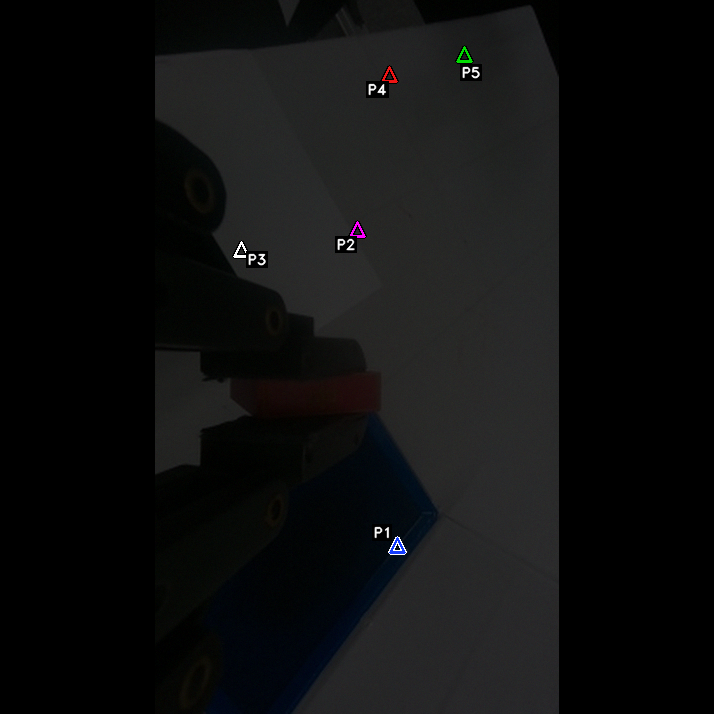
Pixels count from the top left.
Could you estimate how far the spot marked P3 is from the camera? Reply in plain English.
The spot marked P3 lies at roughly 19.1cm from the camera.
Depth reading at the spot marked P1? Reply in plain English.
From the viewpoint of this photo, the spot marked P1 is 19.8cm away.
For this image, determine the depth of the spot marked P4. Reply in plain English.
Looking through the camera, the spot marked P4 is about 26.4cm away.
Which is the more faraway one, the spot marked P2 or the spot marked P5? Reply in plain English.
Seen from the camera, of the spot marked P2 and the spot marked P5 the further one is the spot marked P5.
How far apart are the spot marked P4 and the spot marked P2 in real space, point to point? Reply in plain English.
A straight line from the spot marked P4 to the spot marked P2 would be 12.6cm long.
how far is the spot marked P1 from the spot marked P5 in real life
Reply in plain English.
The estimated distance from the spot marked P1 to the spot marked P5 is 37.4cm.
